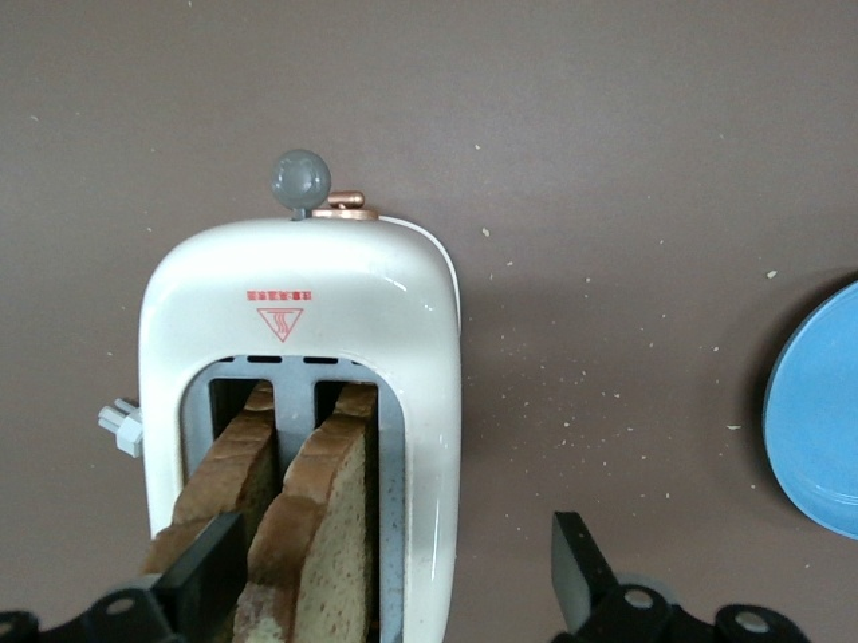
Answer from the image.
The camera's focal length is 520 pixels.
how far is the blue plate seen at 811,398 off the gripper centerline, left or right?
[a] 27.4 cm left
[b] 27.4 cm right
[b] 27.4 cm right
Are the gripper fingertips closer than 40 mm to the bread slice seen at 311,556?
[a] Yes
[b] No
[a] Yes
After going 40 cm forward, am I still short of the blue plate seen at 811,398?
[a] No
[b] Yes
[a] No
